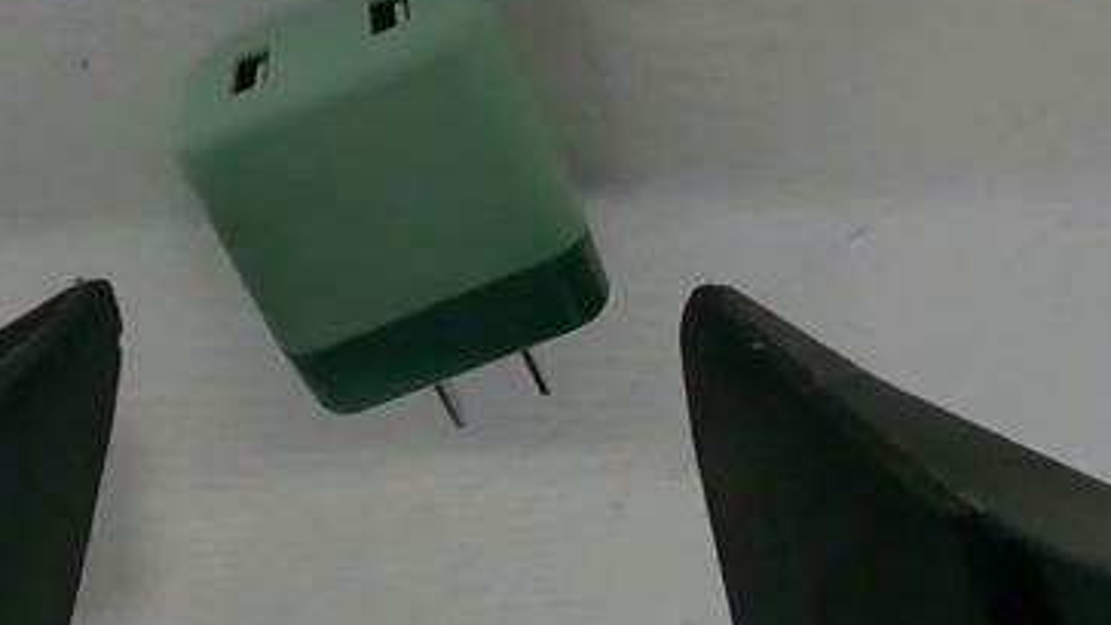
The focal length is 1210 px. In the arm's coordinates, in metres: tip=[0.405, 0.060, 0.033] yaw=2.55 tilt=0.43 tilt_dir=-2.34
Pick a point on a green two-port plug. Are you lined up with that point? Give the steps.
Green two-port plug: pixel (368, 157)
Where the gripper would land: (398, 314)
Gap right in the image ≈ -0.004 m
Gap up in the image ≈ 0.024 m
Image right, in the arm's axes = (cos(yaw), sin(yaw)) = (cos(2.55), sin(2.55)) = (-0.830, 0.558)
Image up, in the arm's axes = (-sin(yaw), cos(yaw)) = (-0.558, -0.830)
Move = gap right × image right + gap up × image up = -0.004 × (-0.830, 0.558) + 0.024 × (-0.558, -0.830) = (-0.010, -0.022) m
Target = tip + move = (0.405, 0.060) + (-0.010, -0.022) = (0.395, 0.038) m
Length of the move = √((-0.010)² + (-0.022)²) = 0.024 m
Lined up (within 0.02 m)? 0.024 ≥ 0.02, so no
